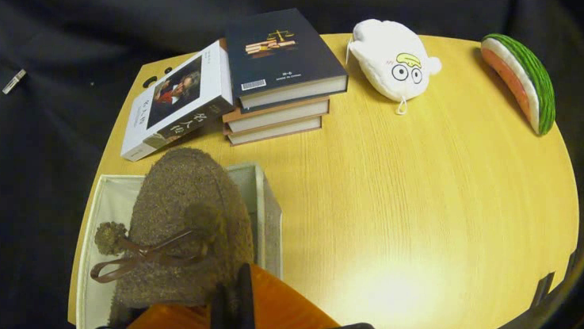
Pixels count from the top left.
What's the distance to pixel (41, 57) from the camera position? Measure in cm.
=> 46.7 cm
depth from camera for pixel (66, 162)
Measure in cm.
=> 65.6 cm
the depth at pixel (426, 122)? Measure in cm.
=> 44.7 cm
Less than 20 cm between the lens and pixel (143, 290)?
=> yes
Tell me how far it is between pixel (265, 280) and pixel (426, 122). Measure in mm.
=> 452 mm
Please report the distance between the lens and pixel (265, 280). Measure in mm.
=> 124 mm
